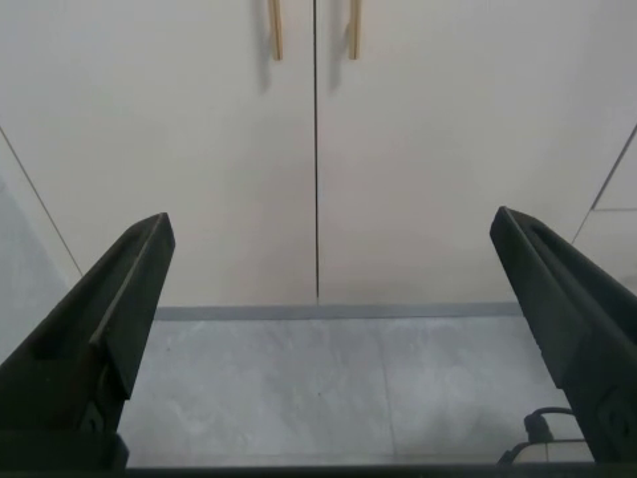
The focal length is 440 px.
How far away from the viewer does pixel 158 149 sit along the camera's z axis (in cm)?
53.3

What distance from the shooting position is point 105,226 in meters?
0.61

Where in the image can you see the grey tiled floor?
(276, 385)

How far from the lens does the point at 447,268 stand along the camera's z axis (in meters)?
0.72

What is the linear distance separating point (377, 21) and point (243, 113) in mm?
179

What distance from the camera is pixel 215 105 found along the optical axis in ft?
1.63

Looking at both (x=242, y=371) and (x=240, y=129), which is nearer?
(x=240, y=129)

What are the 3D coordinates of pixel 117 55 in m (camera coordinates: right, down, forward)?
(-0.217, -0.198, 0.451)

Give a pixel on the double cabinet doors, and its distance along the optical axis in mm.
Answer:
[317,133], 532 mm

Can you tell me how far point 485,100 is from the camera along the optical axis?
0.51m

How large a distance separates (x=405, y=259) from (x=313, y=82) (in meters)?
0.33

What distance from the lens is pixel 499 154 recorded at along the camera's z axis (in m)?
0.57

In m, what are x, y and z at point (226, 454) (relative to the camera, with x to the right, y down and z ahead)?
(-0.149, 0.348, 0.676)

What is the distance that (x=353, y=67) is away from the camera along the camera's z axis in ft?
1.56

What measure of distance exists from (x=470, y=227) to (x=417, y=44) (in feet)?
0.98

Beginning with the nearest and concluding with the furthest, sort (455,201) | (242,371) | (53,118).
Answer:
(53,118) < (455,201) < (242,371)

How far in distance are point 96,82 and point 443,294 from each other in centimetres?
61.7

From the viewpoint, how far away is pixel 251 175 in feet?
1.86

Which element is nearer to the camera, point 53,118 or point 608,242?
point 53,118
